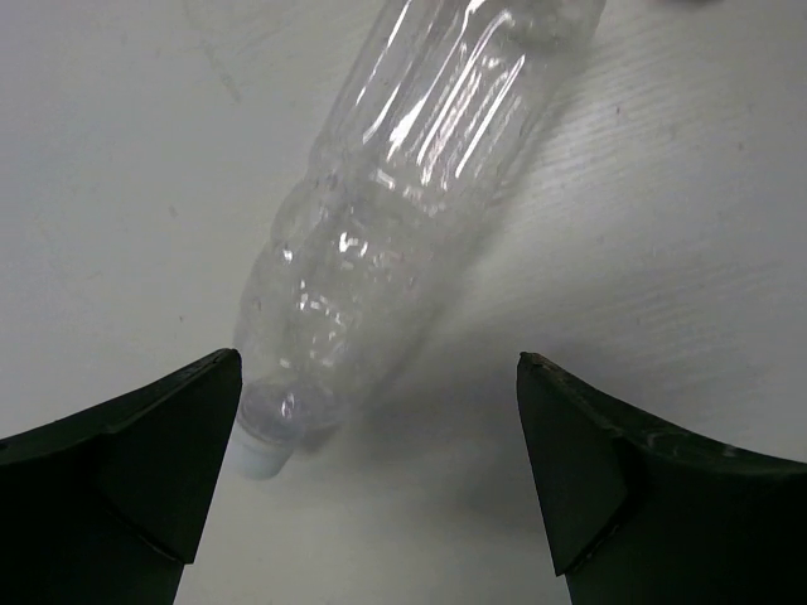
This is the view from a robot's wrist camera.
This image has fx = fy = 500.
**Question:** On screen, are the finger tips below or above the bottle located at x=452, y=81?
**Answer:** The finger tips appear below the bottle located at x=452, y=81 in the photo.

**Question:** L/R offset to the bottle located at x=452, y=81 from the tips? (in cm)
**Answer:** That's 2.7cm to the right.

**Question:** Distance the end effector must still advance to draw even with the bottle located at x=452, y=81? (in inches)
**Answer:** 4.3in or so.

